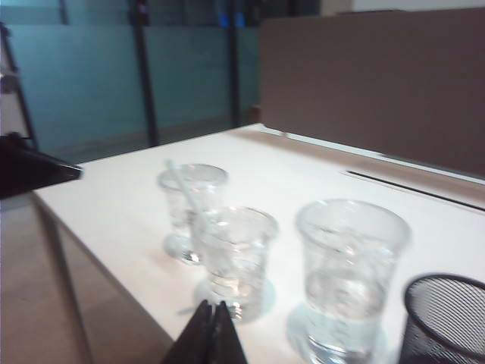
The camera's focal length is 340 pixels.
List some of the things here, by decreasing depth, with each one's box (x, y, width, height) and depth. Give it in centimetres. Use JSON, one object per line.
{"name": "brown partition panel", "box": [260, 8, 225, 169], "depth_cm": 78.2}
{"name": "white straw", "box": [165, 159, 45, 69], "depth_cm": 45.7}
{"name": "clear plastic cup", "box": [158, 164, 70, 101], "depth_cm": 44.2}
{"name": "clear plastic cup", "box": [195, 207, 83, 113], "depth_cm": 35.5}
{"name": "black mesh pen holder", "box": [399, 275, 86, 89], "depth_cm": 29.5}
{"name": "clear plastic cup", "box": [296, 199, 115, 165], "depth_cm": 26.1}

